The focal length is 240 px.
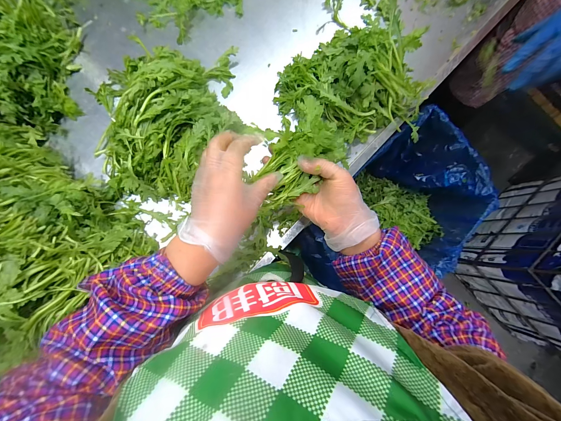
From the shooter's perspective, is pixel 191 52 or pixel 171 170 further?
pixel 191 52

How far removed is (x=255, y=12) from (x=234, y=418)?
26.72 inches

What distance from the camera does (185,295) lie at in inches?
9.96

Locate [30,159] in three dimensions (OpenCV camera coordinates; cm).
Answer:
(-41.5, -8.5, 40.4)

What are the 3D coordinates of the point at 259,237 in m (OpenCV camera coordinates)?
(-0.040, 0.051, 0.460)

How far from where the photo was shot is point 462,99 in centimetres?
75.1

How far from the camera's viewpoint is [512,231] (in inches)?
43.46

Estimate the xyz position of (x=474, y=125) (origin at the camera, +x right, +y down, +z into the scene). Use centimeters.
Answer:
(116.5, -51.0, 145.7)

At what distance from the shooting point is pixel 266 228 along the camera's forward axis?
473 millimetres

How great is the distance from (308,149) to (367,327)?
19.9cm

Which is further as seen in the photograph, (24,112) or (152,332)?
(24,112)

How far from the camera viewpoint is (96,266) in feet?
1.180

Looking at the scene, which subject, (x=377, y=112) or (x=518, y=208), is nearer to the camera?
(x=377, y=112)

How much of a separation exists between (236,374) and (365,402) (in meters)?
0.091

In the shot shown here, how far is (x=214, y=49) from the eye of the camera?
1.695 feet

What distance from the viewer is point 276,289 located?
26.9 centimetres

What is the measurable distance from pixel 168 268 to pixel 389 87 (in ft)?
1.550

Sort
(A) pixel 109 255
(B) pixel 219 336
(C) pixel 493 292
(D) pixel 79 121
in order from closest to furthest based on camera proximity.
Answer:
1. (B) pixel 219 336
2. (A) pixel 109 255
3. (D) pixel 79 121
4. (C) pixel 493 292

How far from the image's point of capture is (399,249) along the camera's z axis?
0.975 ft

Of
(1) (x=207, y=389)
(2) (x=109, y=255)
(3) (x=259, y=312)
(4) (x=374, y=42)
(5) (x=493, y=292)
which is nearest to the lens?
(1) (x=207, y=389)

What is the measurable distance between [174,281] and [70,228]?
25.5cm

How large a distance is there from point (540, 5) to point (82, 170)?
1028 mm

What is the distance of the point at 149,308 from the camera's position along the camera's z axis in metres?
0.237
